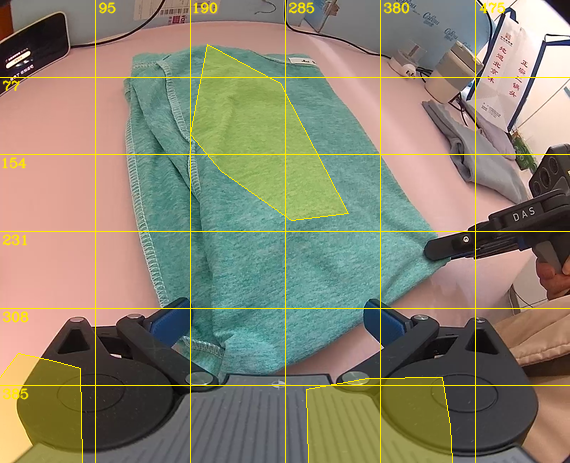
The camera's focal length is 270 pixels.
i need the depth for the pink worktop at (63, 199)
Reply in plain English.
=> Close to 14.9 centimetres.
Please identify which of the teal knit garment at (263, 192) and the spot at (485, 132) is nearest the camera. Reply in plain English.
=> Looks like the teal knit garment at (263, 192).
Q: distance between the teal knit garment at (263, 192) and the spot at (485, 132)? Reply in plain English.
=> About 67.6 centimetres, straight-line.
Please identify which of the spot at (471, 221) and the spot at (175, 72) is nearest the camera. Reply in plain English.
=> The spot at (175, 72).
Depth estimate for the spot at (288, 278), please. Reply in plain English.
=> 16.2 centimetres or so.
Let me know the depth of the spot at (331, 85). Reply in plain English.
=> Around 30.6 centimetres.
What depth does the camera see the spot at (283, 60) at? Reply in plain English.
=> Approximately 26.0 centimetres.
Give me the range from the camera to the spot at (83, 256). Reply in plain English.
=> The depth is 14.1 centimetres.
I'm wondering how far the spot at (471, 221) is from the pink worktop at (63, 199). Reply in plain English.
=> They're about 44.9 centimetres apart.
